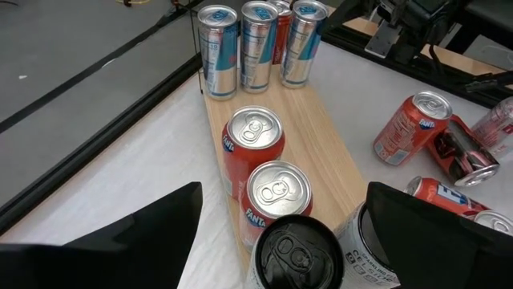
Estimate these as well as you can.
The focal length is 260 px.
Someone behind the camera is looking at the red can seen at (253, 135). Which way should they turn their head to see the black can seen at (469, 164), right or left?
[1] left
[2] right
2
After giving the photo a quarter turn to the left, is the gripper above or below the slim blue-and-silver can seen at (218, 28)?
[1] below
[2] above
2
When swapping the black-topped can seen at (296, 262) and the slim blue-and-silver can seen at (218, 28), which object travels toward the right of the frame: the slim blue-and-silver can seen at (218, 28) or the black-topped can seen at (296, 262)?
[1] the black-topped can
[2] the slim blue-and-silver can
2
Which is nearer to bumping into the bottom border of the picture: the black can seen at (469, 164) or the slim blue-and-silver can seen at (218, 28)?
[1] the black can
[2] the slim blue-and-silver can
1
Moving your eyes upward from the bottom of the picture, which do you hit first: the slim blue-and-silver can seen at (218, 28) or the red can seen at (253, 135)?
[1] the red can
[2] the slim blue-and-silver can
1
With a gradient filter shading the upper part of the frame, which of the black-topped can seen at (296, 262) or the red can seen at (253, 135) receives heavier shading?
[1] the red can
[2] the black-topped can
1
